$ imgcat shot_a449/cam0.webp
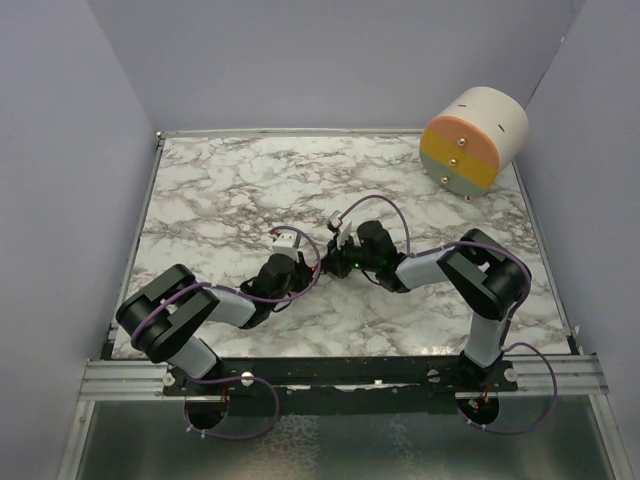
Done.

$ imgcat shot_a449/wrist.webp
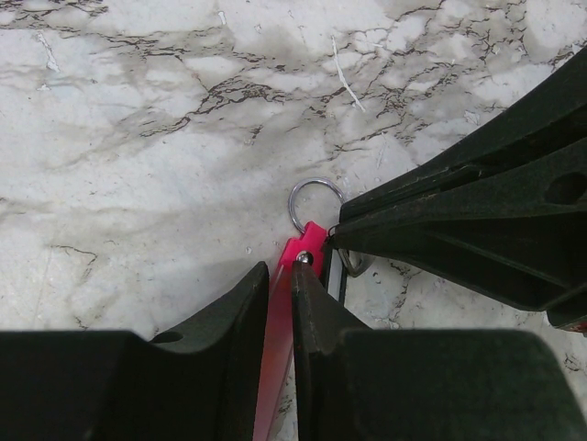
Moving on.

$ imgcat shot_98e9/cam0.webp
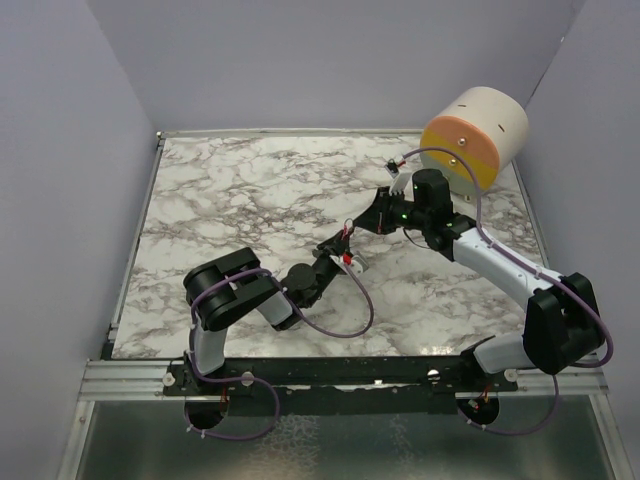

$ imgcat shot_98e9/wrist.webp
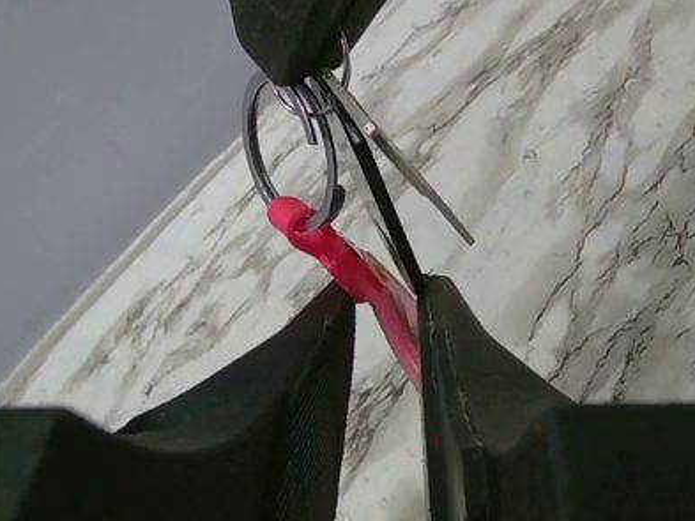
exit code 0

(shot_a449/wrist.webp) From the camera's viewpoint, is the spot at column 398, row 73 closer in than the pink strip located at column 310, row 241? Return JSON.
{"answer": false}

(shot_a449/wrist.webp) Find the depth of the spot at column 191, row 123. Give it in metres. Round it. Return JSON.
{"answer_m": 0.15}

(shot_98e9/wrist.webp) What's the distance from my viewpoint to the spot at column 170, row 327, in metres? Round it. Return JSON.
{"answer_m": 0.47}

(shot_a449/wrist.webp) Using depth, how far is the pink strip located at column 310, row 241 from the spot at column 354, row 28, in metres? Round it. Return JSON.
{"answer_m": 0.12}

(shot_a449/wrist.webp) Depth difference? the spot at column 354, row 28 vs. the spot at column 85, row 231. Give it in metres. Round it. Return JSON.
{"answer_m": 0.06}

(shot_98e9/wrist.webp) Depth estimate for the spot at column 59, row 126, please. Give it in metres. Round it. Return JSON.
{"answer_m": 0.56}

